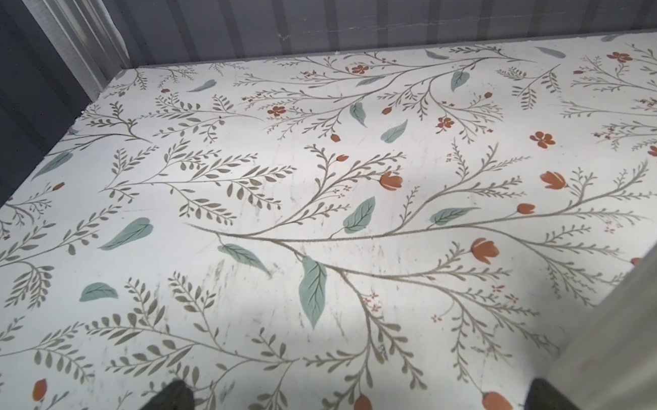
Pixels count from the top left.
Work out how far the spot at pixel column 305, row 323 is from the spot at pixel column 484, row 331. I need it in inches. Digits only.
3.4

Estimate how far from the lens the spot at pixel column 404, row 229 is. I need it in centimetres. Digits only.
20.1

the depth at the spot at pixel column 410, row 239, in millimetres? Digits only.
196

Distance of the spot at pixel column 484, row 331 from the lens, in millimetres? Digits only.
157

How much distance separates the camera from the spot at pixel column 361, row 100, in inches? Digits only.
11.6

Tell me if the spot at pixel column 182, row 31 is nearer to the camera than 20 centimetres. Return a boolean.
False

